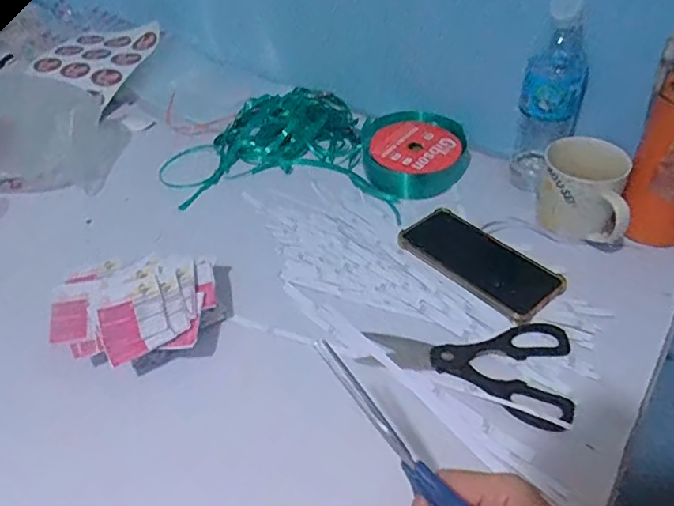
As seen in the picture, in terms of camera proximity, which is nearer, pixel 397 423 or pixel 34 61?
pixel 397 423

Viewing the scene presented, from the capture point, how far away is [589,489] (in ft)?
1.422

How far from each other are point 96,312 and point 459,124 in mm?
501

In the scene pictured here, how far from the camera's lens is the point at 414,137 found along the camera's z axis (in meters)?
0.721

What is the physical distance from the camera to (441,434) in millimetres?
466

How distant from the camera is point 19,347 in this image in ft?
1.834

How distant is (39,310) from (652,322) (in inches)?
24.40

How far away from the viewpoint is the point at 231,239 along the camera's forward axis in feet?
2.134

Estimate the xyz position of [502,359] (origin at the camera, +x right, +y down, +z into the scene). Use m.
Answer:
(0.152, 0.098, 0.517)

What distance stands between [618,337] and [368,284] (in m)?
0.244

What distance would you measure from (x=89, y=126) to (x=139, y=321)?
0.416 meters

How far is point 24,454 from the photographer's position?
0.497 metres

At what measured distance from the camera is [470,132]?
2.442 ft

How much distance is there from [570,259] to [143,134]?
2.038 ft

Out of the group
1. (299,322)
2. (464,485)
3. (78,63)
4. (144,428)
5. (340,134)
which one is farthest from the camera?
(78,63)

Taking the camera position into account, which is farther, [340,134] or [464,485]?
[340,134]

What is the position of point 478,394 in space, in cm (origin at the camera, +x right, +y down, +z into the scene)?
(12.3, 12.4, 49.0)

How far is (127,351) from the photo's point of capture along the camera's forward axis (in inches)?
19.60

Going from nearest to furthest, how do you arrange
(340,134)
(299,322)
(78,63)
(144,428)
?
1. (144,428)
2. (299,322)
3. (340,134)
4. (78,63)

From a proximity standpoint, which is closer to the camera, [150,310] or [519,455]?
[519,455]

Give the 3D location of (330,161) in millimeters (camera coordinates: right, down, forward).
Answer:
(-9, -124, 759)

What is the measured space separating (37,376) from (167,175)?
1.025ft

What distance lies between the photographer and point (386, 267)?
60.5 centimetres
